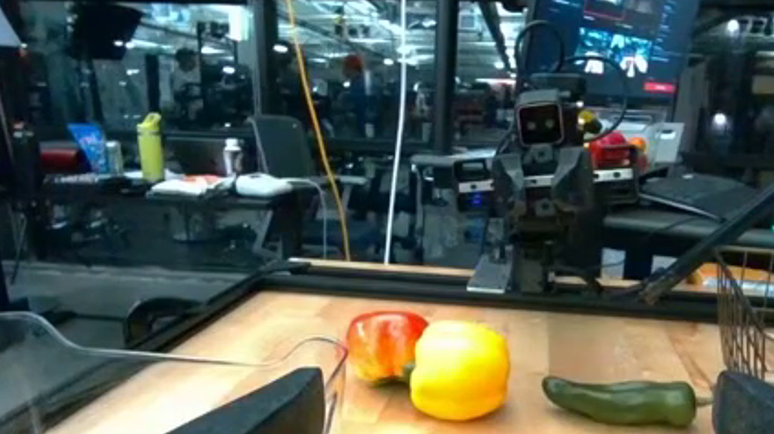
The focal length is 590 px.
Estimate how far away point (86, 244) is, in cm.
345.4
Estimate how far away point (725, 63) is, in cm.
370.4
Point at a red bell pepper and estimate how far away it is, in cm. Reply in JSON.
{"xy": [383, 330], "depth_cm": 51.5}
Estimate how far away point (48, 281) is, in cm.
334.7
